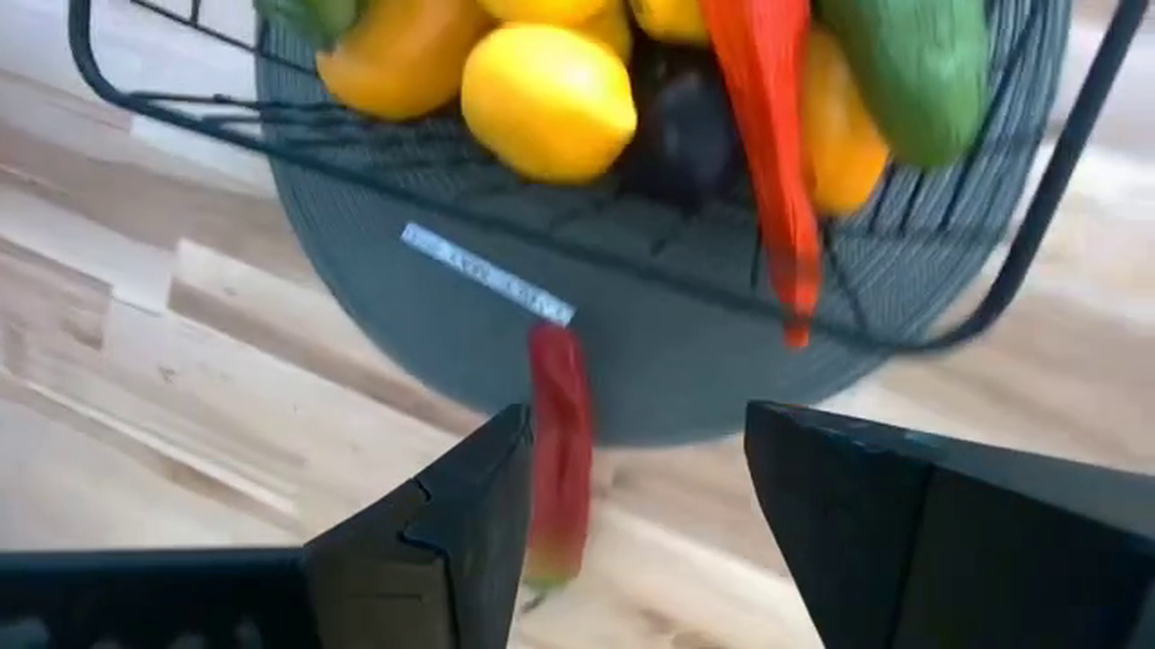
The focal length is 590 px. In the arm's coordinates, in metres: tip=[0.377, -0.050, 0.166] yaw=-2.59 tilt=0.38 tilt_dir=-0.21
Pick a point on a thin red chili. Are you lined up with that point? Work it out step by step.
Thin red chili: at (767, 145)
Going straight down, the gripper lands at: (715, 330)
Offset right in the picture: about 0.021 m
Offset up in the picture: about 0.070 m
Picture right, in the arm's axes = (cos(yaw), sin(yaw)) = (cos(-2.59), sin(-2.59)) = (-0.852, -0.524)
Picture up, in the arm's axes = (-sin(yaw), cos(yaw)) = (0.524, -0.852)
Move = offset right * picture right + offset up * picture up = 0.021 * (-0.852, -0.524) + 0.070 * (0.524, -0.852) = (0.019, -0.071) m
Goal = tip + move = (0.377, -0.050) + (0.019, -0.071) = (0.396, -0.121) m
Length of the move = sqrt(0.019^2 + (-0.071)^2) = 0.073 m
Lined up (within 0.02 m)? 0.073 >= 0.02, so no
